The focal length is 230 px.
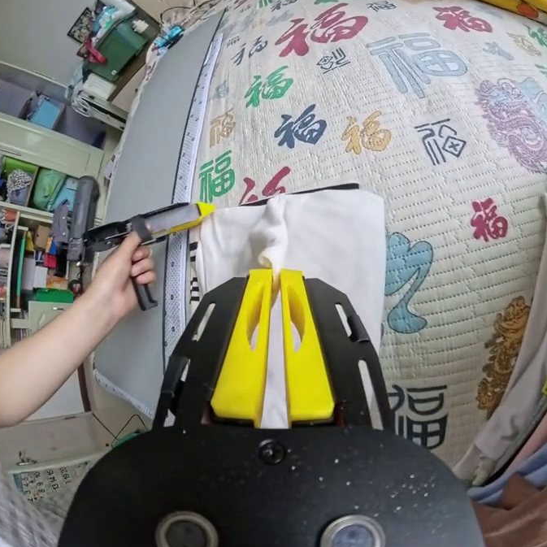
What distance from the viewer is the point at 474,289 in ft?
0.758

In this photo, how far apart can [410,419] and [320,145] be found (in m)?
0.467

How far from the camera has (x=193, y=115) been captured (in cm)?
60.3

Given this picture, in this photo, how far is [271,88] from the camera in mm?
448

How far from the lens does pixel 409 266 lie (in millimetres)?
282

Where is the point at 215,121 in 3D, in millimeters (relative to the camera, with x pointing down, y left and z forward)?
(-424, 159, 543)

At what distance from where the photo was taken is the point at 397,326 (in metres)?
0.282

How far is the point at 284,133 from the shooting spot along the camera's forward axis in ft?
1.349

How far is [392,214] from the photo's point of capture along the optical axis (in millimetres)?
298

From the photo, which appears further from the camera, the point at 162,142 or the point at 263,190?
the point at 162,142

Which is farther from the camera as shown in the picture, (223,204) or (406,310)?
(223,204)

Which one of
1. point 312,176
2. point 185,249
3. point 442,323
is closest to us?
point 442,323

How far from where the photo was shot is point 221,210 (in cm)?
45.9

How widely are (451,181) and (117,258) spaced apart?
57.4 cm

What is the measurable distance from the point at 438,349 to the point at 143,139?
117.8 cm

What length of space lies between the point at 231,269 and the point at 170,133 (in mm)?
602

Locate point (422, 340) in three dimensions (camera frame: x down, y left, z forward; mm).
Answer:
(88, -202, 261)

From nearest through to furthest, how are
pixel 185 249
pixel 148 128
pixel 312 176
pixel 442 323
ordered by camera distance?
pixel 442 323 → pixel 312 176 → pixel 185 249 → pixel 148 128

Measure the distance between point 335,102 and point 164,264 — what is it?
0.549 metres

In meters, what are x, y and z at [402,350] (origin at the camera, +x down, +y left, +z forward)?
(0.105, -0.179, 0.274)

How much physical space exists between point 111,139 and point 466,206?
413.2 cm

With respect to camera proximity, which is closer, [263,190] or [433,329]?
[433,329]

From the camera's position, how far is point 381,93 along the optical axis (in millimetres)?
312
